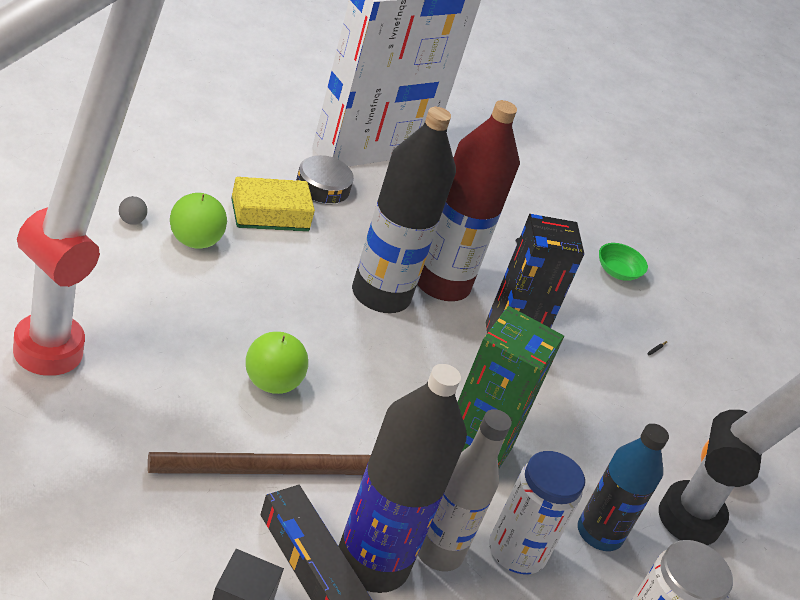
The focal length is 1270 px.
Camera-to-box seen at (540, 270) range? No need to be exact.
1.7 metres
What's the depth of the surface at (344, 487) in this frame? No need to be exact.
1.5 metres
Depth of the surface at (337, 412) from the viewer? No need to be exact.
1.6 metres
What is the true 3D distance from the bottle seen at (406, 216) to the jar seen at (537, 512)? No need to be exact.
0.5 metres
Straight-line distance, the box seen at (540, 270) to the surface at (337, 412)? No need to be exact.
0.3 metres
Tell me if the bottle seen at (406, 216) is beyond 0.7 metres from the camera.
yes
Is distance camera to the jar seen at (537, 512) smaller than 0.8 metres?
no
